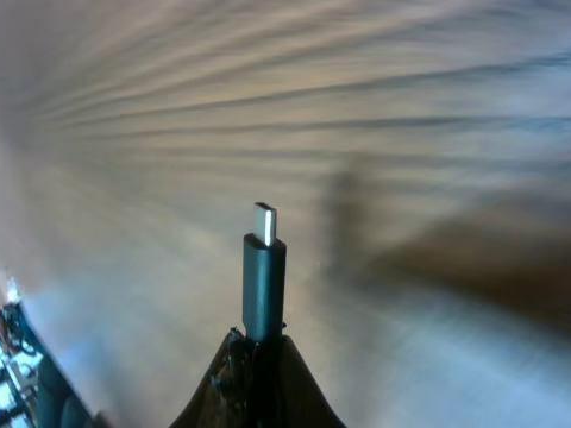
Question: Work out how far pixel [268, 295] is from the camera's viewpoint. Roughly is fine. Answer in a sentence.
Answer: Looking through the camera, pixel [268, 295] is about 83 millimeters away.

Question: Work out how far pixel [208, 274] is from the camera's viewpoint. Roughly is fine. Answer in a sentence.
Answer: Looking through the camera, pixel [208, 274] is about 155 millimeters away.

Question: Work out how far pixel [342, 206] is from the camera's viewpoint. Roughly is fine. Answer in a sentence.
Answer: Looking through the camera, pixel [342, 206] is about 96 millimeters away.

